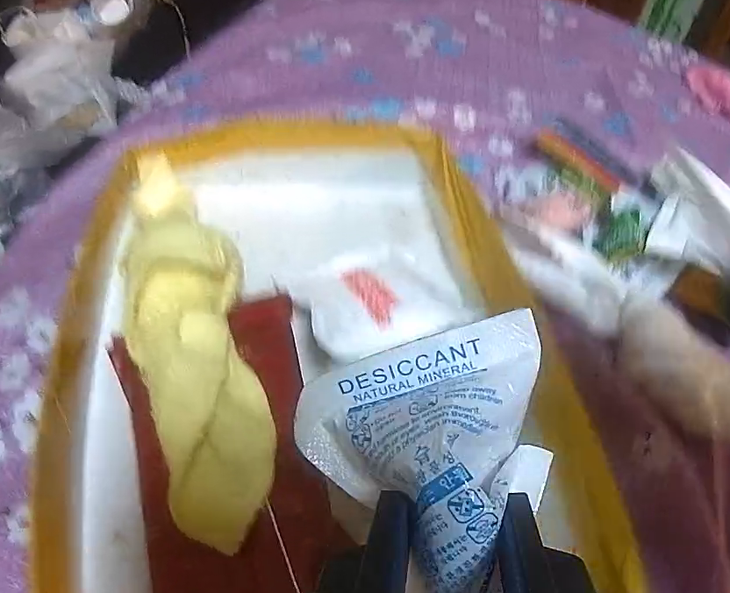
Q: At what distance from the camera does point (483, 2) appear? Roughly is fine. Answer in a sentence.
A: Point (483, 2) sits about 625 millimeters away.
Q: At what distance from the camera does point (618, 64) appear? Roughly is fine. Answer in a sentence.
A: Point (618, 64) sits about 567 millimeters away.
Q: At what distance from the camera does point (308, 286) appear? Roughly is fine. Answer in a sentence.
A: Point (308, 286) sits about 260 millimeters away.
